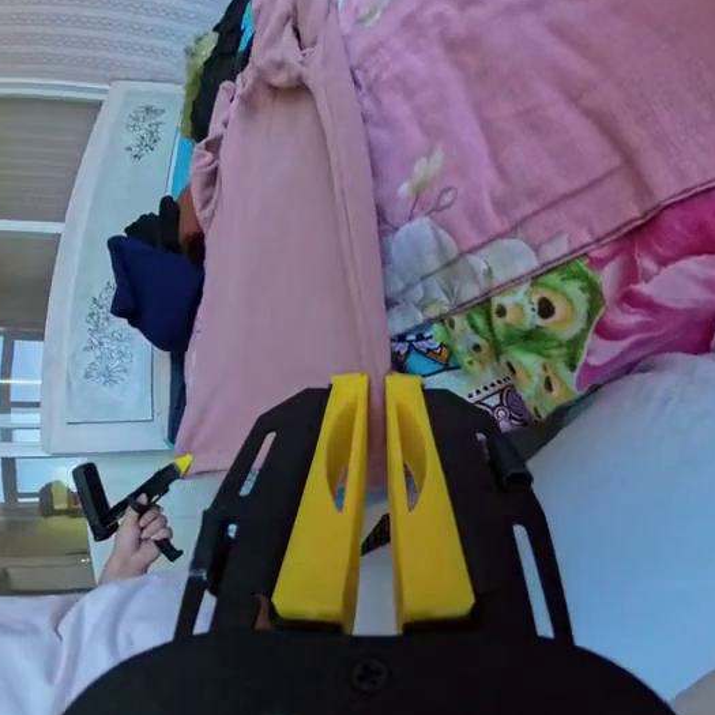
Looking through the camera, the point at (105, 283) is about 133.3cm away.
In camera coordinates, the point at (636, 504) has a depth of 11.5cm.
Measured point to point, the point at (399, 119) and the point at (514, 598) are 28.7cm apart.
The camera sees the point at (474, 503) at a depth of 7.4cm.
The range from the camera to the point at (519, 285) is 19.2cm.
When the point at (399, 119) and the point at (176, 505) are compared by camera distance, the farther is the point at (176, 505).
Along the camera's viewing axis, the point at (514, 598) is 5.5cm out.
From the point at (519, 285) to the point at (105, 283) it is 160.3cm.
